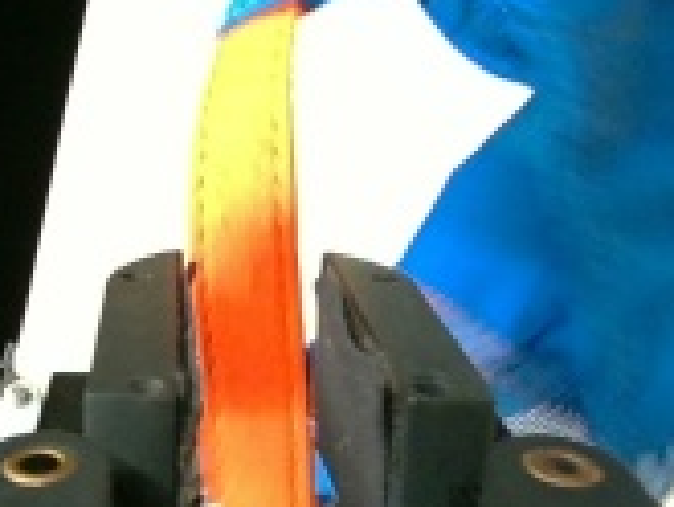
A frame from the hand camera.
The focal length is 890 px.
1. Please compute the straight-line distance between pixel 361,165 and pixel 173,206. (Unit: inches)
About 5.1in
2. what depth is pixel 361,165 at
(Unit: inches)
About 16.5in
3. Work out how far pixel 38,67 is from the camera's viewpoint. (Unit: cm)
About 130.5cm
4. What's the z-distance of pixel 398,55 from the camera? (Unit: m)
About 0.412m
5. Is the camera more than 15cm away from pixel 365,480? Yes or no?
No
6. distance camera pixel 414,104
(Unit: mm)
About 405mm
